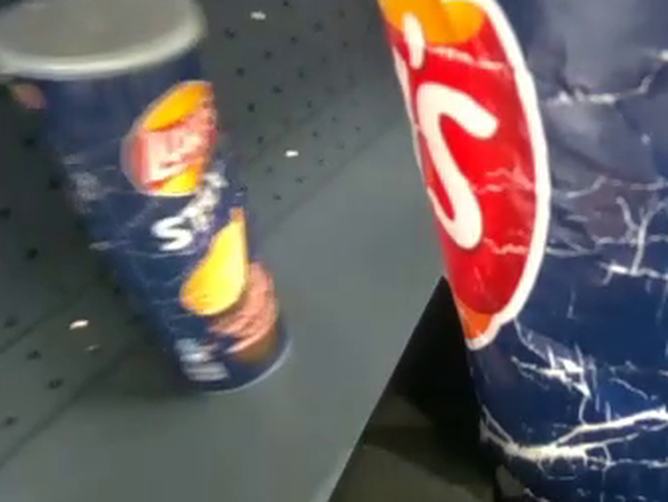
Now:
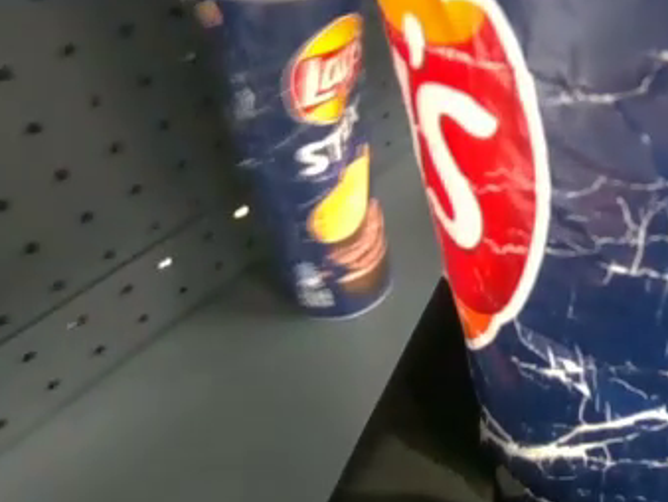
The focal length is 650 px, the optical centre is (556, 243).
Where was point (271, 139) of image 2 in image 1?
[120, 218]
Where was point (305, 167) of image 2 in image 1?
[165, 242]
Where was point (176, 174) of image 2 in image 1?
[30, 263]
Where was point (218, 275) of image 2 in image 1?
[97, 361]
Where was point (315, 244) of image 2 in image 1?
[193, 318]
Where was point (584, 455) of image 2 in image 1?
on the gripper
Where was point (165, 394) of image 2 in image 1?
[41, 501]
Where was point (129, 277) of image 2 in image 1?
out of view
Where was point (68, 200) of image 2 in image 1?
out of view
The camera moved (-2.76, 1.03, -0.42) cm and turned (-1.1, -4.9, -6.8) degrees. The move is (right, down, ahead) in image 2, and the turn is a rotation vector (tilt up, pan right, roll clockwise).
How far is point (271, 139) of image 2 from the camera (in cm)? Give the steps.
In image 1: (120, 218)
Lens distortion: small
Without the rotation = (120, 218) rotated by (1.1, 4.9, 6.8) degrees = (202, 161)
Shift in x = 202 - 271 = -69 px
Pixels from centre = 202 - 556 = -354 px
Depth = (focal length * move right - pixels from centre * move ahead) / shift = (650 * (-2.76) - (-354) * (-0.42)) / (-69) = (-1794 - 148.68) / (-69) = -1942.68 / (-69) = 28.2 cm
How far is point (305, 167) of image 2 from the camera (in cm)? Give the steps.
In image 1: (165, 242)
Lens distortion: small
Without the rotation = (165, 242) rotated by (1.1, 4.9, 6.8) degrees = (240, 189)
Shift in x = 240 - 305 = -65 px
Pixels from centre = 240 - 556 = -316 px
Depth = (focal length * move right - pixels from centre * move ahead) / shift = (650 * (-2.76) - (-316) * (-0.42)) / (-65) = (-1794 - 132.72) / (-65) = -1926.72 / (-65) = 29.6 cm
